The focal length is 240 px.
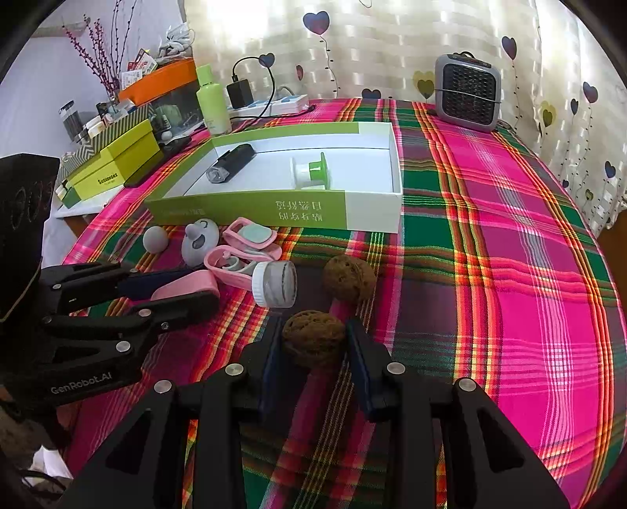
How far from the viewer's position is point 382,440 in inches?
3.45

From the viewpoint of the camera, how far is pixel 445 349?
0.361 feet

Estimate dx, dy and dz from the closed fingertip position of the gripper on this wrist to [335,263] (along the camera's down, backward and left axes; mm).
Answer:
(-36, -4, -12)

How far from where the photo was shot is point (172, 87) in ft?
1.398

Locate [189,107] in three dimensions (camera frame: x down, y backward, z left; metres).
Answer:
(-0.444, -0.515, 0.349)

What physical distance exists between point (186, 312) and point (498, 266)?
0.669 feet

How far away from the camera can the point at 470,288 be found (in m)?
0.129

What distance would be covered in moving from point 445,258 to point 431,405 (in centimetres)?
11.1

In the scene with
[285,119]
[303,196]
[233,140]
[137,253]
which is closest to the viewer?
[303,196]

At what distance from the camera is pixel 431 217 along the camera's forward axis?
17.3 centimetres

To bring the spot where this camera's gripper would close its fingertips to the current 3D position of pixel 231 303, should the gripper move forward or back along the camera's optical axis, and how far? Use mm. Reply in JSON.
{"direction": "forward", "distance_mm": 22}

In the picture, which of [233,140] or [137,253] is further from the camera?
[233,140]

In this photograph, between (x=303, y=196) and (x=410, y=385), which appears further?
(x=303, y=196)

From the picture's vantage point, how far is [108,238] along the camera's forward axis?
0.805 ft

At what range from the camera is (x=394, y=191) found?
0.196 meters

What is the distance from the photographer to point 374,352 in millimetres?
89

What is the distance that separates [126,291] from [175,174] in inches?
6.71

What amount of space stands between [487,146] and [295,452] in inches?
16.40

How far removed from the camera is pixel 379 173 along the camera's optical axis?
8.65 inches

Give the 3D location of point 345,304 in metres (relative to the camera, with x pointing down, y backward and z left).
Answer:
(0.024, -0.139, -0.020)

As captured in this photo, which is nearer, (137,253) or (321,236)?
(321,236)

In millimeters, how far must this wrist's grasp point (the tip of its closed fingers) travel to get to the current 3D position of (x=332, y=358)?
27

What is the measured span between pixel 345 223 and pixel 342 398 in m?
0.118

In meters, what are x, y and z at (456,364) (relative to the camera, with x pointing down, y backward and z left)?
(0.054, -0.103, -0.077)

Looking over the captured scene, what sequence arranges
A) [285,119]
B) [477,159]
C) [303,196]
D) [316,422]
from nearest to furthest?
[316,422]
[303,196]
[477,159]
[285,119]

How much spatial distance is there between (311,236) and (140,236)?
202 millimetres

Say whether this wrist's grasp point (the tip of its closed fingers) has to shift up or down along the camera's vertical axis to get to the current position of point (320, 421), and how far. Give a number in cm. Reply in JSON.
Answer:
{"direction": "down", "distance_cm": 4.0}
